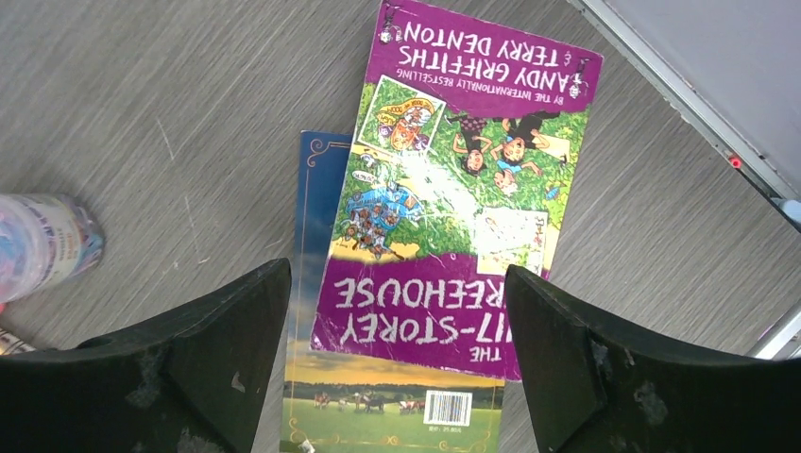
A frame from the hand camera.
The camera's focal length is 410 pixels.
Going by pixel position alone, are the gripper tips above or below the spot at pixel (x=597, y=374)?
Above
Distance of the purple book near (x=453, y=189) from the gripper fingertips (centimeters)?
Around 9.5 centimeters
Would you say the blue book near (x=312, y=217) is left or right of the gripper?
Left
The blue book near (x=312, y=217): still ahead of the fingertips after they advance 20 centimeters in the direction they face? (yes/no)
No
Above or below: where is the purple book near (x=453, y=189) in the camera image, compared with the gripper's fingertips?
Above
